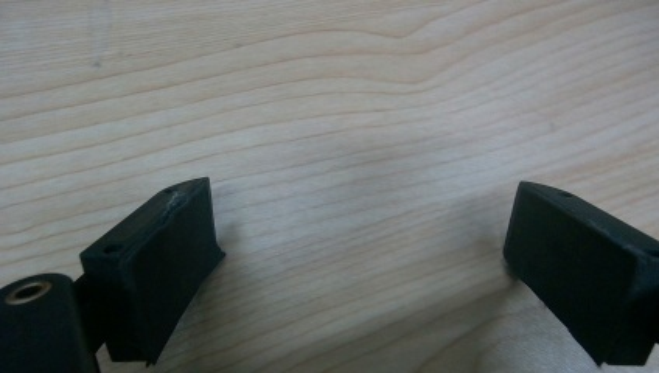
pixel column 129, row 350 depth from viewpoint (millimetres) = 63
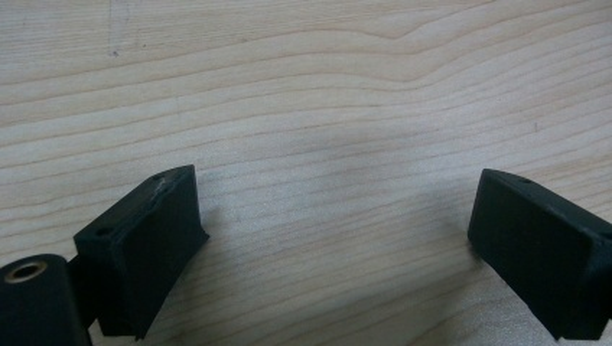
pixel column 279, row 65 depth from viewpoint (millimetres) = 132
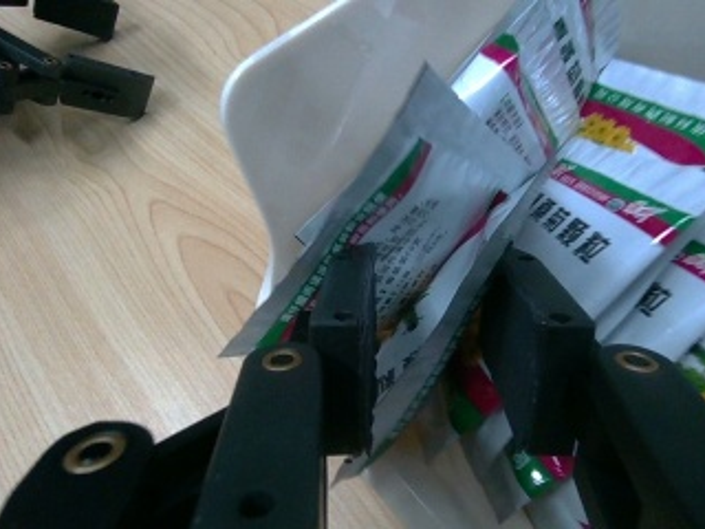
pixel column 166, row 245 depth from viewpoint (millimetres) = 215
